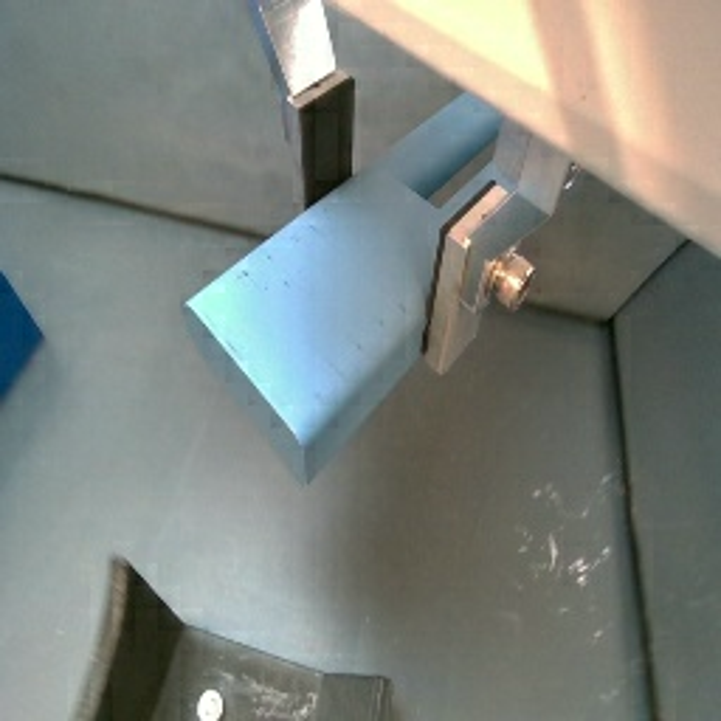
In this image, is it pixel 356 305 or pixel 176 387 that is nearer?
pixel 356 305

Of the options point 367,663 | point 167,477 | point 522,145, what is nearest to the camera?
point 522,145

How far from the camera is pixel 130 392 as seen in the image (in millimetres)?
280

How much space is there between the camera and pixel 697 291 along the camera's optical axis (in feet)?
0.878

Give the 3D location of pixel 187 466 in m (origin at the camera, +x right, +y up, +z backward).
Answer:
(-0.096, -0.045, -0.257)

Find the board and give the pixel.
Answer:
(12, 333)

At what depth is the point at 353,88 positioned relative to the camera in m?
0.136

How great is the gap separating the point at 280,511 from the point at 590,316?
231mm

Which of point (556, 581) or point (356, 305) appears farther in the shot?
point (556, 581)

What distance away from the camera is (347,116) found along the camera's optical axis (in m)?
0.139

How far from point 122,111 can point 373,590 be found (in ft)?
1.073

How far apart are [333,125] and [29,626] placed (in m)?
0.231

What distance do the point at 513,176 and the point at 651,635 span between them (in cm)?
19.6

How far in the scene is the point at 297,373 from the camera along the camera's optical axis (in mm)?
107

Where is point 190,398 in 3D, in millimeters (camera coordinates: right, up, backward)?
(-103, -17, -278)

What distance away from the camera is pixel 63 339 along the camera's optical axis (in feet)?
0.980

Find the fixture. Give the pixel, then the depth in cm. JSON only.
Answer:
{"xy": [209, 666], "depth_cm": 20.3}

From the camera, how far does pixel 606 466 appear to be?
259 millimetres

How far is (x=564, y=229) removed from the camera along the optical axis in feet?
0.975
